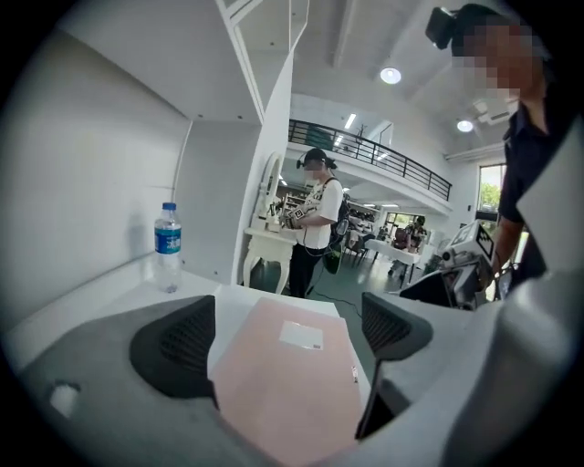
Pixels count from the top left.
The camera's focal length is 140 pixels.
Tell which is farther away: the surface at (250, 228) or the surface at (410, 162). Reply in plain English.
Answer:
The farther one is the surface at (410, 162).
Out of the surface at (313, 141) and the surface at (190, 125), which one is the farther away? Reply in plain English.
Answer:
The surface at (313, 141) is the more distant one.
Which is closer to where the photo was taken from, the surface at (391, 149) or the surface at (338, 194)? Reply in plain English.
Answer:
That's the surface at (338, 194).
Can you measure the surface at (307, 222) to the surface at (190, 125), in m? A rough figure will do. Reply in plain English.
Answer:
It comes to 0.9 m.
Determine whether the surface at (307, 222) is positioned at a distance of less than 2 m from the camera. Yes or no?
Answer:
Yes.
Let me check the distance from the surface at (250, 228) to the surface at (338, 194). Report lengths in m. A rough figure will do. Reply in plain English.
Answer:
About 0.8 m, straight-line.
